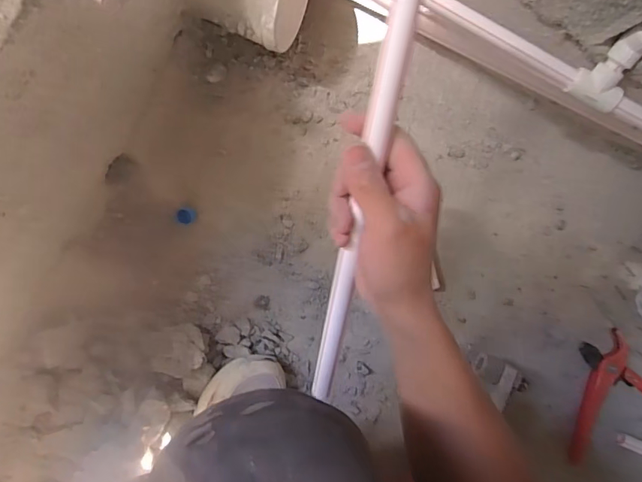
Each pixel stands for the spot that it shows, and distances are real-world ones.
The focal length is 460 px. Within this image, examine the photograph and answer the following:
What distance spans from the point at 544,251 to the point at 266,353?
1.438 feet

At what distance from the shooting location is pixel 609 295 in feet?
2.293

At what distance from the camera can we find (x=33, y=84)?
36.5 centimetres

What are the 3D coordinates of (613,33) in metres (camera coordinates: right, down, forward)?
(0.300, -0.213, 0.481)

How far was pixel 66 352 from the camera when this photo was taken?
60.2 cm

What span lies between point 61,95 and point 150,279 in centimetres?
29.2

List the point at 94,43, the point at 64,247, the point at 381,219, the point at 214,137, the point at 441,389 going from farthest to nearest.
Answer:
the point at 214,137 → the point at 64,247 → the point at 94,43 → the point at 441,389 → the point at 381,219

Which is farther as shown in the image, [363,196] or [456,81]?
[456,81]

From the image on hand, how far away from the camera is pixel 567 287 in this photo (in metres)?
0.709

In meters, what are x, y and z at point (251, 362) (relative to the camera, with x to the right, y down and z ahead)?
(-0.089, 0.156, 0.590)

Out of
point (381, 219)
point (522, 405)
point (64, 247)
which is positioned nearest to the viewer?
point (381, 219)

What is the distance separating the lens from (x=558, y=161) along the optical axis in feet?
2.337

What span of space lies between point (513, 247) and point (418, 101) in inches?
10.18

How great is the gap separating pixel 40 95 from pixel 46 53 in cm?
3.7

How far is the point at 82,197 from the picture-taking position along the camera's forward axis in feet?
1.843

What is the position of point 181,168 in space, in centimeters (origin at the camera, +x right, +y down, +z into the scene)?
(-19.5, -10.1, 63.8)

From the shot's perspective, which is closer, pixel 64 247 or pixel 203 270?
pixel 64 247

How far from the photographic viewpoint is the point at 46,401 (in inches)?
23.34

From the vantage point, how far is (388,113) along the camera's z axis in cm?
32.1

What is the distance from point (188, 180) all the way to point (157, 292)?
0.531ft

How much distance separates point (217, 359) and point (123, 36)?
0.404 m

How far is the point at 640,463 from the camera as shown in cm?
69.6
